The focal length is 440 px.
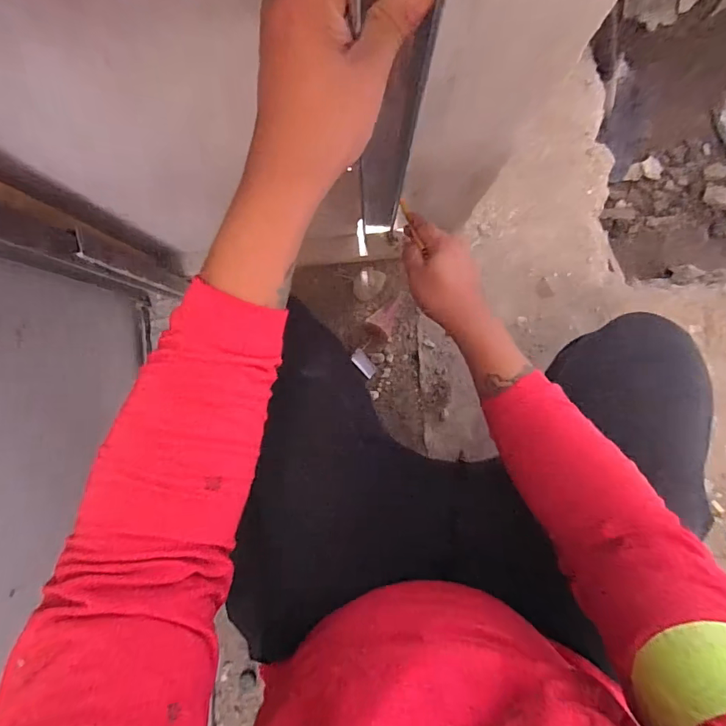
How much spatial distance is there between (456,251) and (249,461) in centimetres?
30.6

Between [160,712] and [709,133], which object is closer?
[160,712]

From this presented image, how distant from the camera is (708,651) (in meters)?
0.238

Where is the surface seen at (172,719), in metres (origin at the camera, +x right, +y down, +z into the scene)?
(-0.092, 0.173, 0.211)

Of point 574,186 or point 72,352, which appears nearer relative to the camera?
point 72,352

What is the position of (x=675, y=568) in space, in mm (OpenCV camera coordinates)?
(205, 135, 286)

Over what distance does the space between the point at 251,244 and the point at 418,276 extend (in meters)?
0.251

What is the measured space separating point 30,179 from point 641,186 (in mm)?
1310

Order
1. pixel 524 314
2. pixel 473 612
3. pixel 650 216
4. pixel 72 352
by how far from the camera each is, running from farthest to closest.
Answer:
1. pixel 650 216
2. pixel 524 314
3. pixel 72 352
4. pixel 473 612

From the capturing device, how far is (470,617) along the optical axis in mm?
350

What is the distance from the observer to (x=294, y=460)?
438mm

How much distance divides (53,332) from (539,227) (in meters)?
0.762

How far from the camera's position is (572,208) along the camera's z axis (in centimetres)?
78.0

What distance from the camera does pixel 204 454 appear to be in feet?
0.823

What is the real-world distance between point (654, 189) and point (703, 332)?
568 mm

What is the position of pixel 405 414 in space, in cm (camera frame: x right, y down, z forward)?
(7.6, 9.3, 78.6)

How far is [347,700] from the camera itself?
0.791 feet

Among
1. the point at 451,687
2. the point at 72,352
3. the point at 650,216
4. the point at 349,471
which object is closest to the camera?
the point at 451,687

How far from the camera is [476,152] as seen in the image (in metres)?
0.488

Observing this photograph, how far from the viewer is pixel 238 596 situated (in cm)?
42.4

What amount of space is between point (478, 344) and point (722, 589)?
0.255 m

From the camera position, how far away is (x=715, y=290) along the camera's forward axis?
2.541 ft

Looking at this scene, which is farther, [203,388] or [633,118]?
[633,118]
